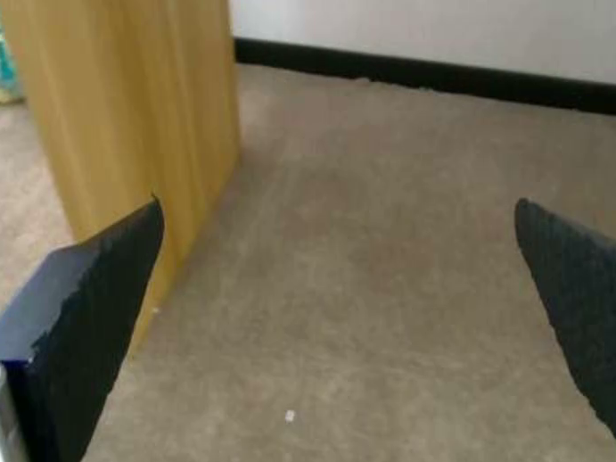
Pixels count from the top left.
range to point (199, 321) (metres):
0.58
point (4, 125) z-depth (metres):
0.83
point (365, 375) depth (from camera) (metres):
0.54
range to point (555, 126) (metres):
0.87
closest to lens, point (86, 277) or point (110, 111):
point (86, 277)
